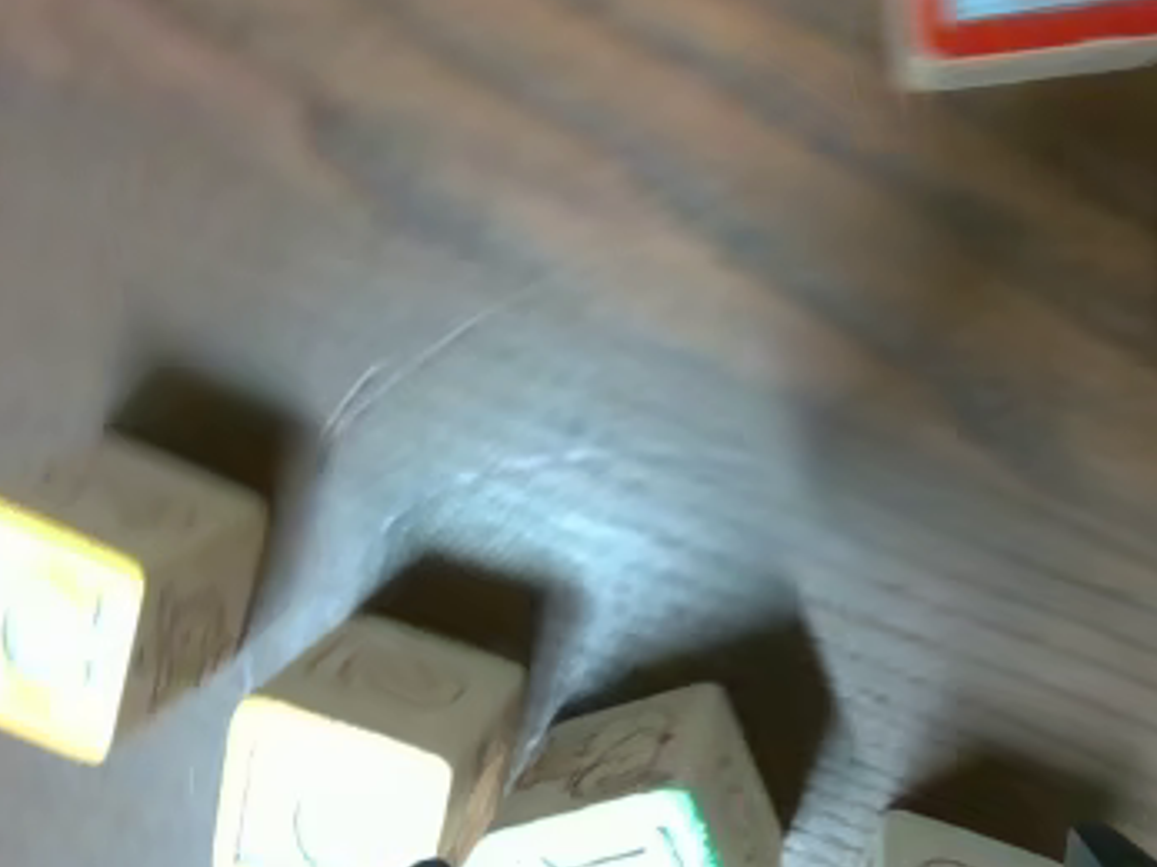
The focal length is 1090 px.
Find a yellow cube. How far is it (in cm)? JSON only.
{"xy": [88, 561], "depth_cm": 13.3}
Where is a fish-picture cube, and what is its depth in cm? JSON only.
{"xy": [635, 838], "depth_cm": 13.5}
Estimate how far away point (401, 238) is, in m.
0.147
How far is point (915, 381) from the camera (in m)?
0.143
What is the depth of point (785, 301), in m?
0.142
